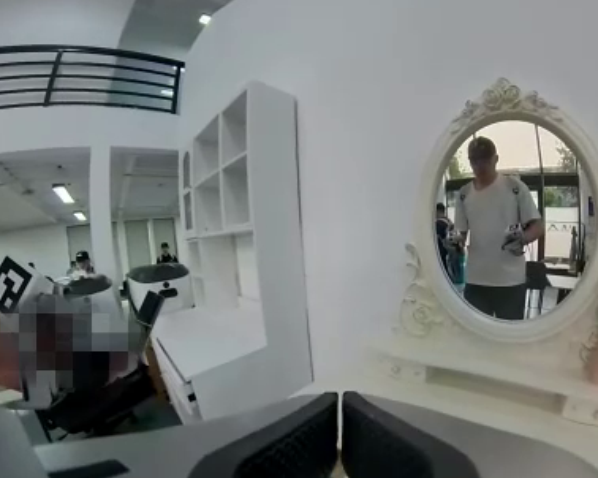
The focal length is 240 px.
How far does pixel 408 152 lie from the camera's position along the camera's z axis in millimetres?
720

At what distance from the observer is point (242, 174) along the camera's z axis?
125.9 cm

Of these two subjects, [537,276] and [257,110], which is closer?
[537,276]

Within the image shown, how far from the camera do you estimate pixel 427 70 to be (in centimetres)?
64.8

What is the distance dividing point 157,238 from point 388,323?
209.13 inches

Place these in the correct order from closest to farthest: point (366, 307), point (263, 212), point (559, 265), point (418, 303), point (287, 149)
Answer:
point (559, 265)
point (418, 303)
point (366, 307)
point (263, 212)
point (287, 149)

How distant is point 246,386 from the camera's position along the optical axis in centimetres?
89.5

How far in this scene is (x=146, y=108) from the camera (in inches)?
112.83

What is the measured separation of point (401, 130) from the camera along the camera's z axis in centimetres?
73.8

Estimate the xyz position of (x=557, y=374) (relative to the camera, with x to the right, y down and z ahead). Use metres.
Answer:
(0.642, 0.318, 0.327)

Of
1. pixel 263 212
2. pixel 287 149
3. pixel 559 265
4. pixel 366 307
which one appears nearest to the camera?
pixel 559 265

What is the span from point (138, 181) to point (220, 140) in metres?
3.548

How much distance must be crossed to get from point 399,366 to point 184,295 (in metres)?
1.968

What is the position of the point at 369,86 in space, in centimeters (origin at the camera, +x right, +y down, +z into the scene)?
(24.0, -58.2, 82.6)

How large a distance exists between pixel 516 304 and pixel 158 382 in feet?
7.401

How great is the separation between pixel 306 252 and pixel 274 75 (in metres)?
1.037

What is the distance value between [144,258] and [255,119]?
16.239 ft

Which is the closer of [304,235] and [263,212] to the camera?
[263,212]

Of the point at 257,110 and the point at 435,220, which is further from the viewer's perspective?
the point at 257,110

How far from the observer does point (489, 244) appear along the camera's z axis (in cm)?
54.5

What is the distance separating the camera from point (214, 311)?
1.554 metres

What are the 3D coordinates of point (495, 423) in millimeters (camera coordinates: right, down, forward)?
(448, 419, 337)

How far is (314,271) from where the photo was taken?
1101mm
